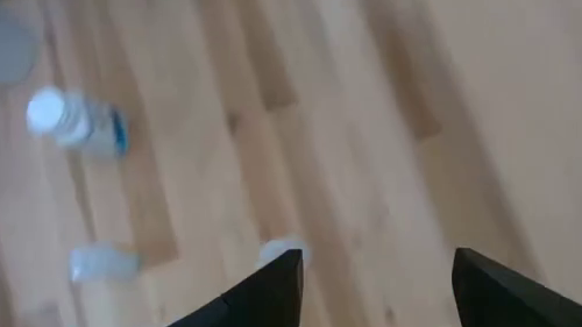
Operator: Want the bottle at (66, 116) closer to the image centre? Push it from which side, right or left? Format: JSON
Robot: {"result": "left"}
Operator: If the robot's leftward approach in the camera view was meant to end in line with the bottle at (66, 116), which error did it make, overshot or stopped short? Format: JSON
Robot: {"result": "stopped short"}
